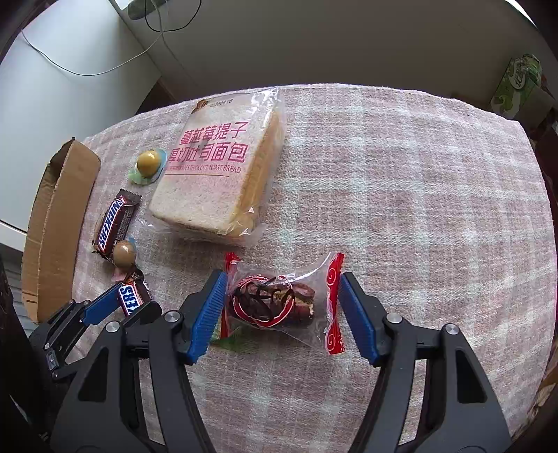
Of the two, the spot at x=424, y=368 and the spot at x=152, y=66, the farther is the spot at x=152, y=66.
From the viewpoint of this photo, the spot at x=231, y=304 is 113 millimetres away.
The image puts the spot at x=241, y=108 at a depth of 128 millimetres.
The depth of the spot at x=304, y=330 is 112 millimetres.
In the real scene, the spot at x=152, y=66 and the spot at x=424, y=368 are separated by 886 millimetres, point to point.
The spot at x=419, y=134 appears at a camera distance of 145 millimetres.
